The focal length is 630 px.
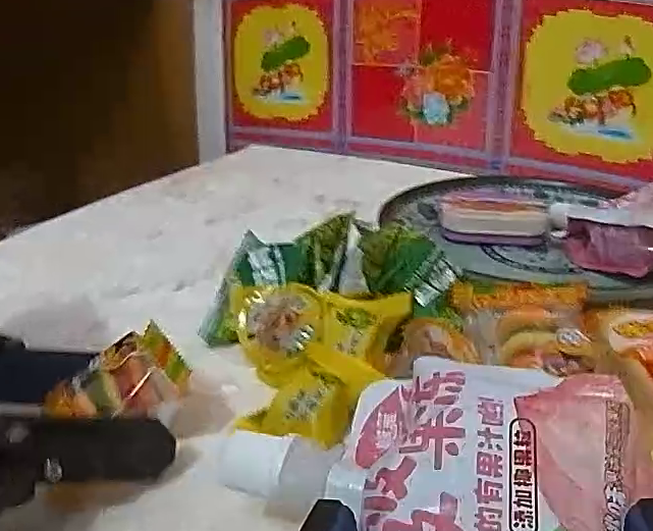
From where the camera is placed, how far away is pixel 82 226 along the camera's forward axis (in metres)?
0.41

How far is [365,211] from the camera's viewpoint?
0.39 m

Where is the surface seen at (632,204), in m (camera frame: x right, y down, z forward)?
(0.143, -0.032, 0.272)

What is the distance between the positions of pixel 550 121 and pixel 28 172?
707 millimetres

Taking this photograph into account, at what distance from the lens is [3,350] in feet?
0.63

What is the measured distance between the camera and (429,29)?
18.56 inches

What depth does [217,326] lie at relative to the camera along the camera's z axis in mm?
250

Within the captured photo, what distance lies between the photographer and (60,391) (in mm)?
193

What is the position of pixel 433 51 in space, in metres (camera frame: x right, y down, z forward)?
(0.077, -0.172, 0.476)

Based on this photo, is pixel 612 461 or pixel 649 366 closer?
pixel 612 461

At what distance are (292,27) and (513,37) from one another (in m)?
0.21

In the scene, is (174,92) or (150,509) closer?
(150,509)

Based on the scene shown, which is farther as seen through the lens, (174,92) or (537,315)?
(174,92)

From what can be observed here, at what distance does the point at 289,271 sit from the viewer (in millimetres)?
246

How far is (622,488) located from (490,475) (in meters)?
0.03

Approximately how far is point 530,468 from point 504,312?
0.329ft

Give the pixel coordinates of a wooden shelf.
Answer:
[16,23]

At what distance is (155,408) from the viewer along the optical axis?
0.624 ft
